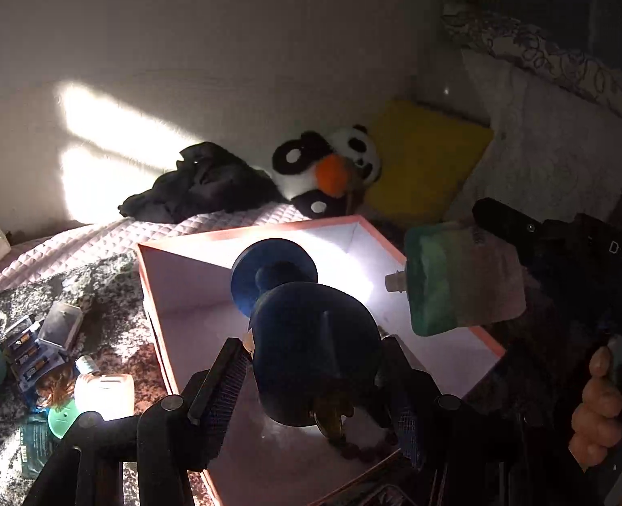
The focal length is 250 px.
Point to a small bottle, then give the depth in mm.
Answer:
(104,391), 225 mm

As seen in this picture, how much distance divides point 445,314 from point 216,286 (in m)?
0.327

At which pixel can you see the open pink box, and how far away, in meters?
[249, 233], 0.356 meters

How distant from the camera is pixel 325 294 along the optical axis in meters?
0.123

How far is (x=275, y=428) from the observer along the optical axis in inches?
11.38

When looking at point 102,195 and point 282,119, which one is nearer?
point 102,195

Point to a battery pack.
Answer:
(27,354)

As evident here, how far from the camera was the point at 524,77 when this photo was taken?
0.496m

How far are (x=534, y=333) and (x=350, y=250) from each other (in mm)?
517

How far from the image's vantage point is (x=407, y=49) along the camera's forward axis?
767mm

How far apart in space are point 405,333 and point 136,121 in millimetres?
701

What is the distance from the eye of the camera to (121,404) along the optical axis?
0.224 meters

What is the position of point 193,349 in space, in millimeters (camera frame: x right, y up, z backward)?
(-165, -134, -359)

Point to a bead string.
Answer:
(362, 452)

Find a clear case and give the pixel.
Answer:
[61, 324]

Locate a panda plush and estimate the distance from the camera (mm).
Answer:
(334, 168), 658 mm

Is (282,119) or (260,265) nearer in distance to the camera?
(260,265)

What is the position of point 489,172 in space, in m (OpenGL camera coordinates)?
(0.498, 0.229, -0.668)

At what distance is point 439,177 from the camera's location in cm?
72.1

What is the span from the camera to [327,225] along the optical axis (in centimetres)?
41.0

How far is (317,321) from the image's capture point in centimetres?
11.3

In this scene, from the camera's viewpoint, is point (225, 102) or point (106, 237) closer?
point (106, 237)

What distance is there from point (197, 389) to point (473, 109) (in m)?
0.912
